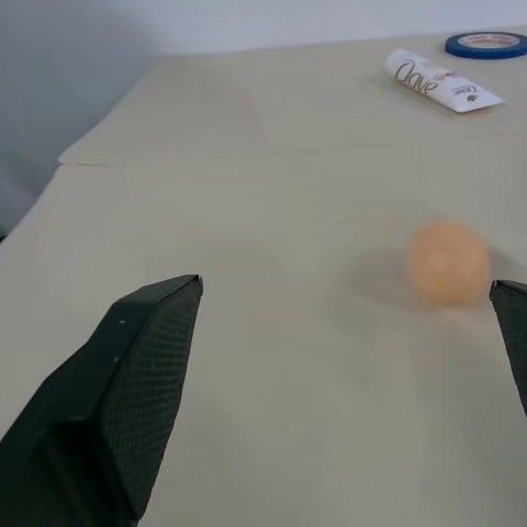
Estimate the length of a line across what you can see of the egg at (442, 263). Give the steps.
Real span ≈ 4.0 cm
Endpoints: (407, 263), (490, 263)
Apparent span = 490 - 407 = 83 px
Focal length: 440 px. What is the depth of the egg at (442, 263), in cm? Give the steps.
Distance = focal length * real span / apparent span = 440 * 4.0 / 83 = 21.2 cm
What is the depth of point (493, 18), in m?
0.71
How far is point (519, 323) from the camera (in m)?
0.09
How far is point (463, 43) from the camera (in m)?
0.63
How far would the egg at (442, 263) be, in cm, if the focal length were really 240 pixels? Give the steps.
Distance = focal length * real span / apparent span = 240 * 4.0 / 83 = 11.6 cm
